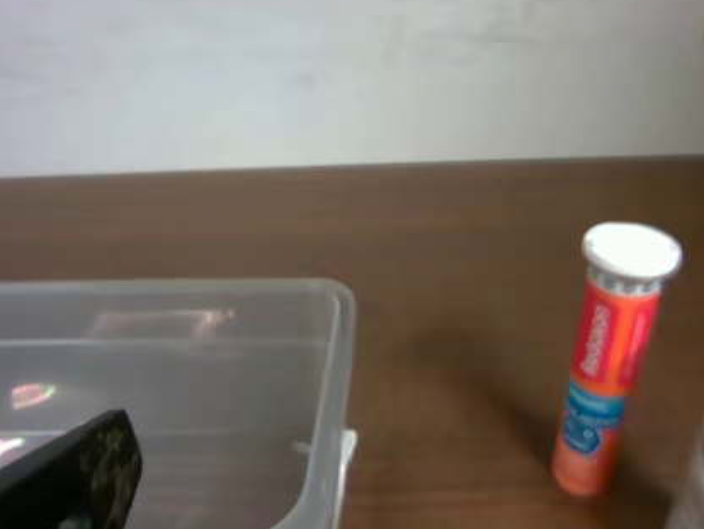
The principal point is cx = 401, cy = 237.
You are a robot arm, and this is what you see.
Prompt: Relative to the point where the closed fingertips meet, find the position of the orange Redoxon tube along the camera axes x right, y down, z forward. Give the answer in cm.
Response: [8.5, -2.8, 10.6]

